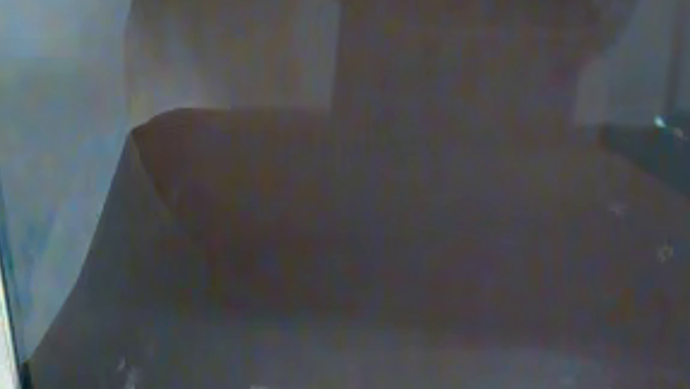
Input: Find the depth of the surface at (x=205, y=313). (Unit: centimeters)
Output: Looks like 8.6 cm.
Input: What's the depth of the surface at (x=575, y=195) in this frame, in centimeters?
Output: The surface at (x=575, y=195) sits about 8.3 cm away.
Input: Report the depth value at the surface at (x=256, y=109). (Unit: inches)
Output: Around 3.2 in.
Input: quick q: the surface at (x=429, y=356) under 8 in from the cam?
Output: Yes.
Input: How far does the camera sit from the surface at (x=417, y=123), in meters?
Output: About 0.081 m.
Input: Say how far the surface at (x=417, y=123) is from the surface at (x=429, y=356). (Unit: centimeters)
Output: approx 2.6 cm
